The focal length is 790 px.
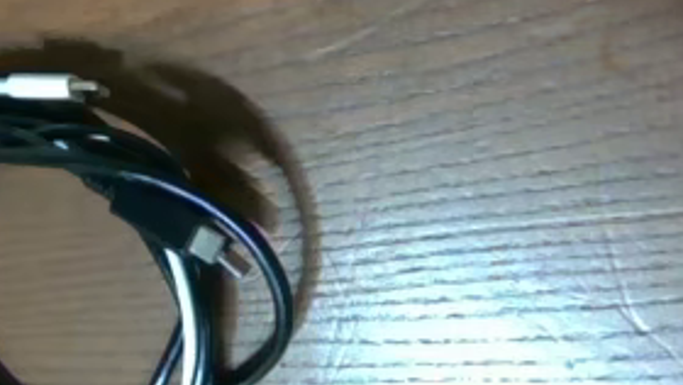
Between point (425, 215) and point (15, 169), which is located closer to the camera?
point (425, 215)

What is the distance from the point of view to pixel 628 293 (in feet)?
0.562

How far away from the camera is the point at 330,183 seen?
0.183 metres

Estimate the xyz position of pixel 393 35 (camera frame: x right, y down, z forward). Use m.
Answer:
(0.010, -0.033, 0.169)

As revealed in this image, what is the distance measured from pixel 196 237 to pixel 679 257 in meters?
0.100

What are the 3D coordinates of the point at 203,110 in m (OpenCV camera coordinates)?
(-0.033, -0.019, 0.186)

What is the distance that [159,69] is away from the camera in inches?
7.33

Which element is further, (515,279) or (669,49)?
(515,279)

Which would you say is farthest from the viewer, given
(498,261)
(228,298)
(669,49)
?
(228,298)

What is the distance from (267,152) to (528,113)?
0.058 metres

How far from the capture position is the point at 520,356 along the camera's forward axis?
18.2cm

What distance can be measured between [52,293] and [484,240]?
12.0 centimetres

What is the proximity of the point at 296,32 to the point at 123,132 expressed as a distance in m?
0.047

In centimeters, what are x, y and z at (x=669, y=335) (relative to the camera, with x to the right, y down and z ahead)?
(6.6, 2.9, 17.2)

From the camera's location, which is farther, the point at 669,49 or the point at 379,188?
the point at 379,188

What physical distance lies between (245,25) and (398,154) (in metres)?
0.045

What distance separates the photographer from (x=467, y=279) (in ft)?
0.590

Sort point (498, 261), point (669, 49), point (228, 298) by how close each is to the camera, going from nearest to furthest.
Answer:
point (669, 49) → point (498, 261) → point (228, 298)

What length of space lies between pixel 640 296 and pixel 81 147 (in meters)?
0.126

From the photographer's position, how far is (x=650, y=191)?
164 millimetres

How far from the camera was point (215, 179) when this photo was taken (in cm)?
19.0

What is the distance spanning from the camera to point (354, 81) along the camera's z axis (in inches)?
6.86

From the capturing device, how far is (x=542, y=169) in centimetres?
16.9
